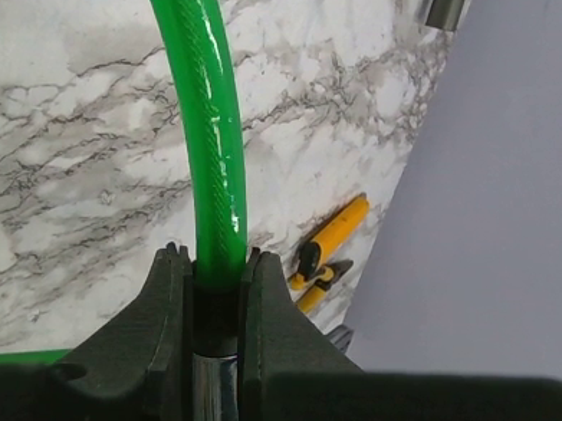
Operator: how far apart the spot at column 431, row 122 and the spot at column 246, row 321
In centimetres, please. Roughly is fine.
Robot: Approx. 66 cm.
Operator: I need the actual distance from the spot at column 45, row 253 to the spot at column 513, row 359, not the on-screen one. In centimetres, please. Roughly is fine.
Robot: Approx. 63 cm.
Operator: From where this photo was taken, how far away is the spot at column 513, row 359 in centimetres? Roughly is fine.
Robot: Approx. 72 cm.
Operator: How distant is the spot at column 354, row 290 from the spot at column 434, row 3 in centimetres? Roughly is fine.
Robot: Approx. 40 cm.
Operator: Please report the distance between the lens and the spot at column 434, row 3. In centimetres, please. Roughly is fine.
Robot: Approx. 51 cm.
